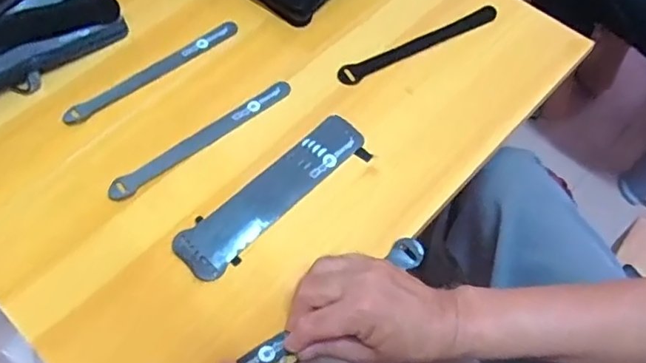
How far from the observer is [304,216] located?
49.9 centimetres

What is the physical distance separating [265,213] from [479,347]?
0.23m

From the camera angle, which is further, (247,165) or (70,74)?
(70,74)

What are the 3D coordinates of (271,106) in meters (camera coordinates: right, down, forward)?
(-0.050, -0.077, 0.567)

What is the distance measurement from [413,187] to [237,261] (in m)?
0.18

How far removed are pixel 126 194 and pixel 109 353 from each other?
0.15 metres

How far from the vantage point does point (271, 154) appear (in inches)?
21.29

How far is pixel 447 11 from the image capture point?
63.0 cm

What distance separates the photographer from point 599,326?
1.232ft

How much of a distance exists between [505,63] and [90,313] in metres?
0.47

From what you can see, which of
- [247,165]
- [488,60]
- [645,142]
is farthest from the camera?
[645,142]

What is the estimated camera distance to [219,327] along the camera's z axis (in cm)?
45.7

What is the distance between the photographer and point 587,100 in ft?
3.79

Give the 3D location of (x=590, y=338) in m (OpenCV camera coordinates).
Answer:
(0.196, 0.115, 0.375)

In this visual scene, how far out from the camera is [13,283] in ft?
1.58

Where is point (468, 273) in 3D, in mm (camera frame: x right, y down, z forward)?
(165, 105, 600)

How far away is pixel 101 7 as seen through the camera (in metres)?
0.61

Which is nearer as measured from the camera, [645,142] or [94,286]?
[94,286]

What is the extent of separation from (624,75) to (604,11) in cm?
38.2

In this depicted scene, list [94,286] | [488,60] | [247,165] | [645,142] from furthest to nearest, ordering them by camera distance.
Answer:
[645,142], [488,60], [247,165], [94,286]

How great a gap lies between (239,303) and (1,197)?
9.62 inches

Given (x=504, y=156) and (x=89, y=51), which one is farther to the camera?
(x=89, y=51)

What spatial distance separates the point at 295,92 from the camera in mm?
574
